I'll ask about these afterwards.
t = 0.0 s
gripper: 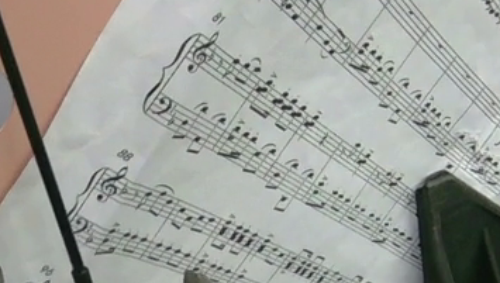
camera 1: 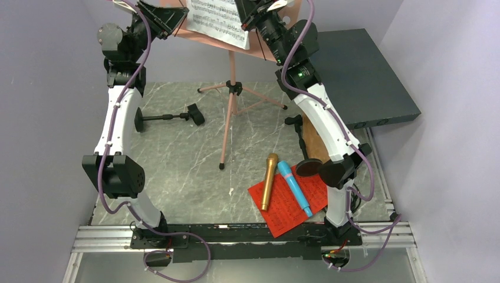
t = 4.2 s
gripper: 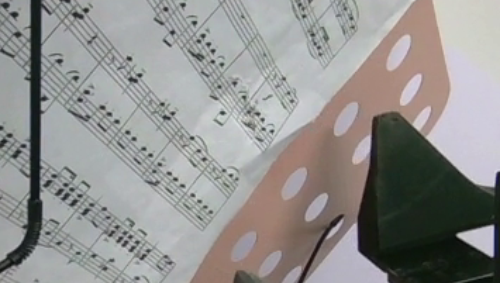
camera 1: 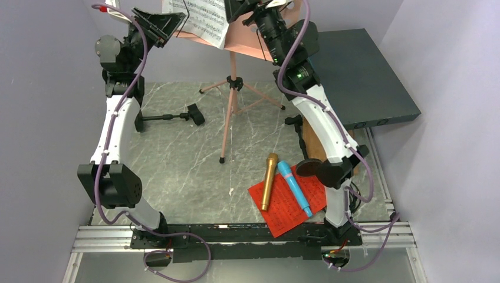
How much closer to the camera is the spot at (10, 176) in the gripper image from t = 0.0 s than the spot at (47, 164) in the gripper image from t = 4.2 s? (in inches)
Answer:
1.5
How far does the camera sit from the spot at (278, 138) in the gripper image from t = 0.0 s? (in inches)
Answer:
7.8
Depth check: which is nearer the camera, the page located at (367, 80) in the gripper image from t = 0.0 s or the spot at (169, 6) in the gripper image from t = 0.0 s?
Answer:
spot at (169, 6) in the gripper image from t = 0.0 s
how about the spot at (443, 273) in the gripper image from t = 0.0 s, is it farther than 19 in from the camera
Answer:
No
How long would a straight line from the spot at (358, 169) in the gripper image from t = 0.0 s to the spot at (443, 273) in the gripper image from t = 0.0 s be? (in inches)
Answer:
2.7
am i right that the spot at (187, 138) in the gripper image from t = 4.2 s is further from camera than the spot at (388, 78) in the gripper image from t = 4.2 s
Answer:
No
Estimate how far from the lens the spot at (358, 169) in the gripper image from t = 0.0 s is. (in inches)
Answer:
8.9
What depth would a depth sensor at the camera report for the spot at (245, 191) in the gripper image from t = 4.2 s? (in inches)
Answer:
10.8
